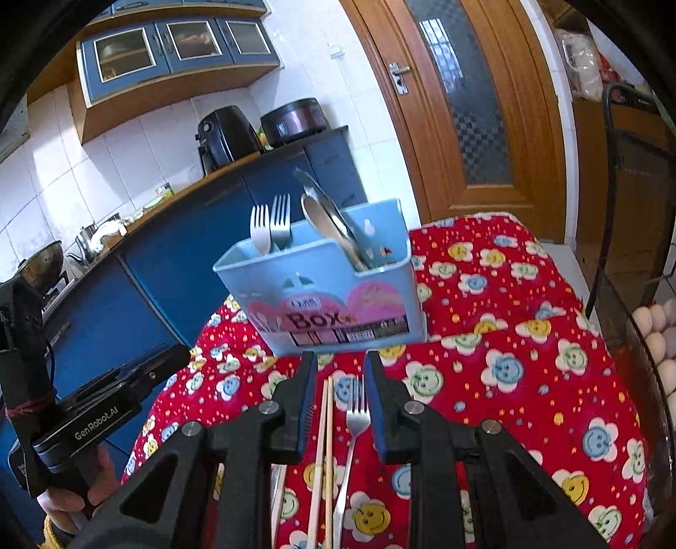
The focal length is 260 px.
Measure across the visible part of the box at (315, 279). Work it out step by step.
Physical size ≈ 14.0 cm
Edges: (305, 219), (328, 351)
Size in the image = sqrt((328 - 305)^2 + (351 - 219)^2) = 134 px
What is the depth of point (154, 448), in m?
0.23
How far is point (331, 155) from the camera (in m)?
1.15
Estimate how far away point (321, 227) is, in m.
0.23
